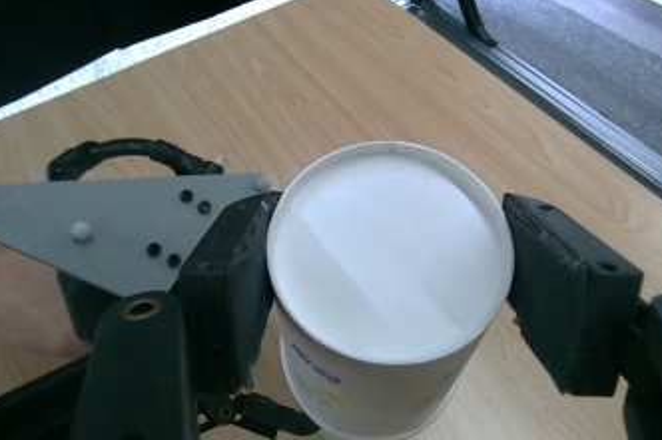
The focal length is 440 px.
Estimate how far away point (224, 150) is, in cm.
42.6
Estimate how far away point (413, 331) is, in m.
0.077
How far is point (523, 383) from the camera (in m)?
0.304
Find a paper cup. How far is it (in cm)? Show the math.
Position in the image: (391, 245)
Opposite edges: (276, 289), (507, 289)
Size in the image = 507 − 276 = 231 px
Actual size ≈ 4.4 cm
Depth = focal length × actual size / size in the image = 440 × 4.4 / 231 = 8.4 cm
